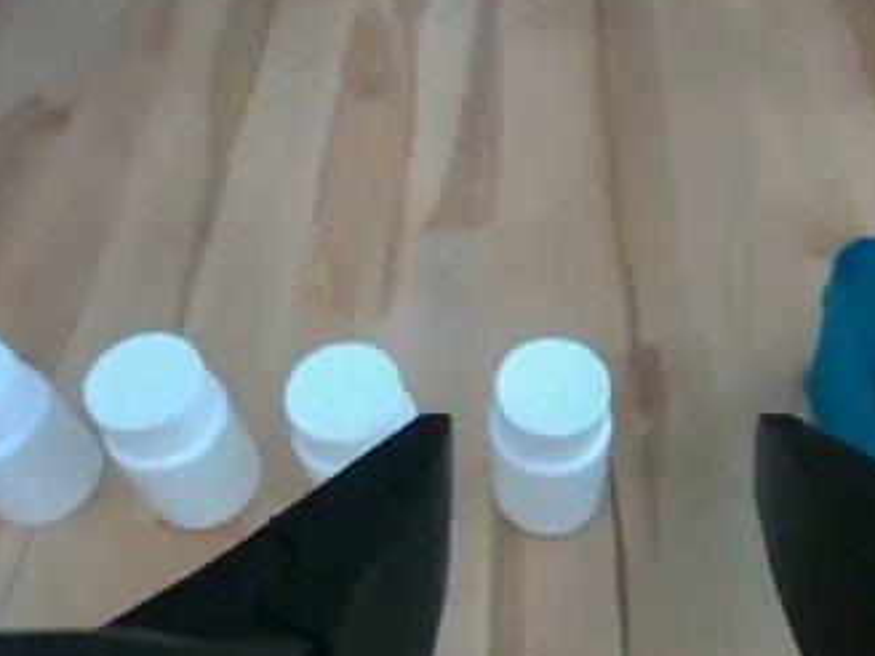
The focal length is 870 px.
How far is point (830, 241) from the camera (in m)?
0.40
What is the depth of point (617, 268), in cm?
39.1
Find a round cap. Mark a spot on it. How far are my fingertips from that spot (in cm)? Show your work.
Where the fingertips would meet: pixel (627, 458), depth ≈ 10.9 cm
Round cap: pixel (153, 388), depth ≈ 26.8 cm
Forward = object depth - fingertip depth = 26.8 - 10.9 = 15.9 cm
Right of the fingertips ≈ -13.1 cm
Down from the fingertips ≈ 0.6 cm
Total distance = √(forward² + right² + down²) = √(15.9² + (-13.1)² + 0.6²) = 20.6 cm
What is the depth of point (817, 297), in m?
0.38
